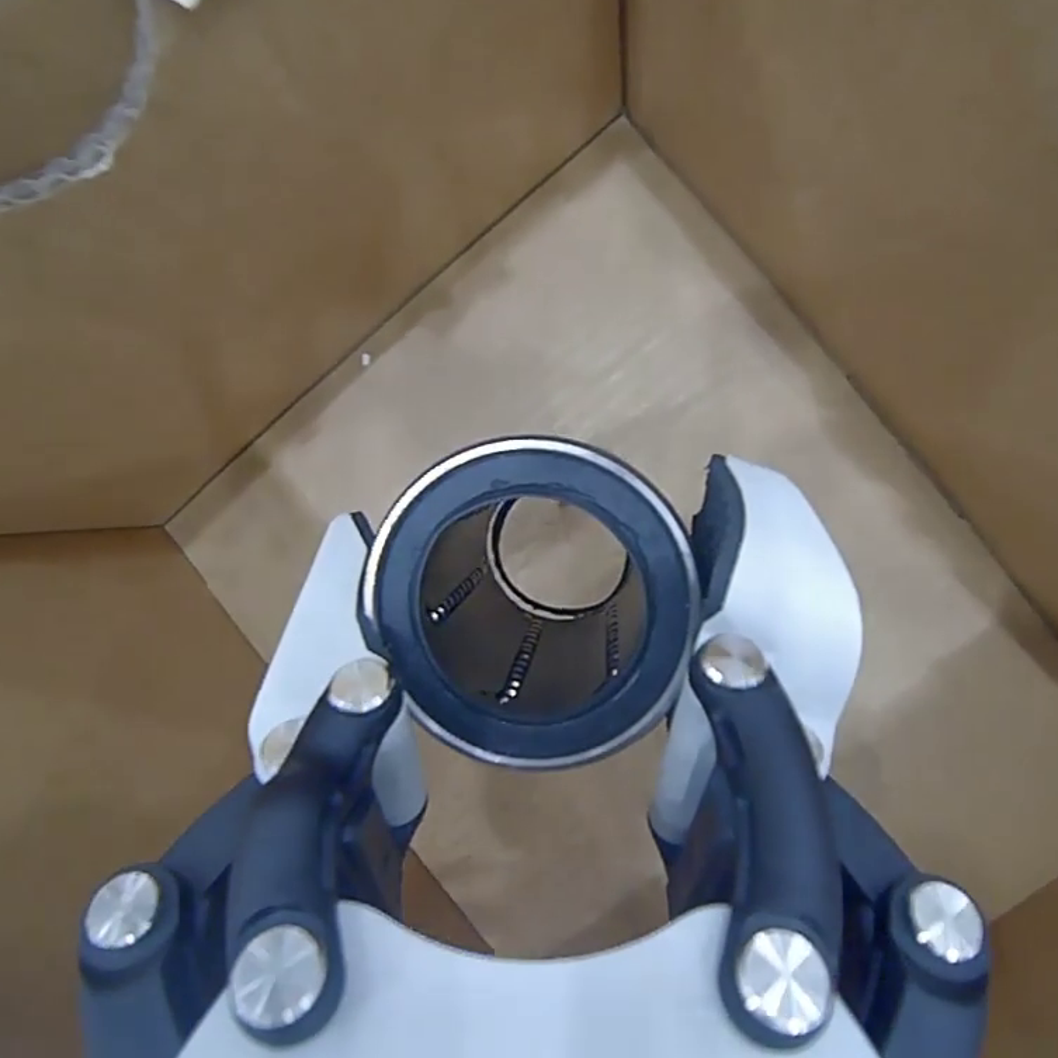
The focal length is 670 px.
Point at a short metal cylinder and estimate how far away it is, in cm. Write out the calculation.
Location: (512, 696)
Edges: (447, 460), (627, 742)
Apparent span = sqrt((627 - 447)**2 + (742 - 460)**2) = 335 px
Physical span ~ 5.0 cm
Depth = focal length * physical span / apparent span = 670 * 5.0 / 335 = 10.0 cm
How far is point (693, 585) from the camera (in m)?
0.096
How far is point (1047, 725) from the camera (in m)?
0.209
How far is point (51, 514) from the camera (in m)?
0.185
